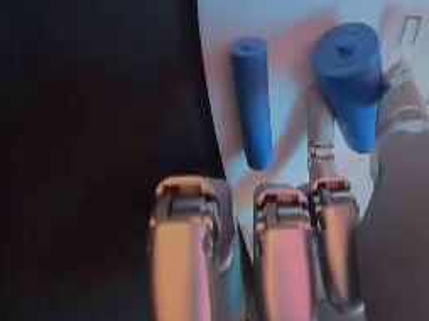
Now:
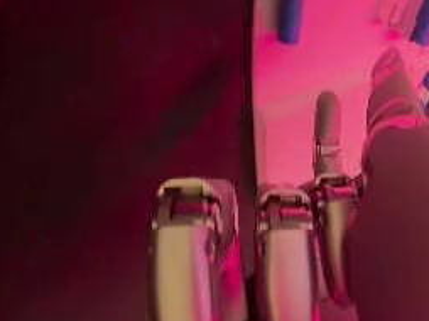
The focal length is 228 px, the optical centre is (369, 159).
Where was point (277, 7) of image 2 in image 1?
[243, 121]
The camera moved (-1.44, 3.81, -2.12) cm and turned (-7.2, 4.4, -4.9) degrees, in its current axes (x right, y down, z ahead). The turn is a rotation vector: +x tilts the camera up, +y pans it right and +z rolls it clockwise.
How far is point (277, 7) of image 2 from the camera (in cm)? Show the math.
Match in image 1: (243, 121)
Lens distortion: too large to triangulate
Depth: about 11.5 cm
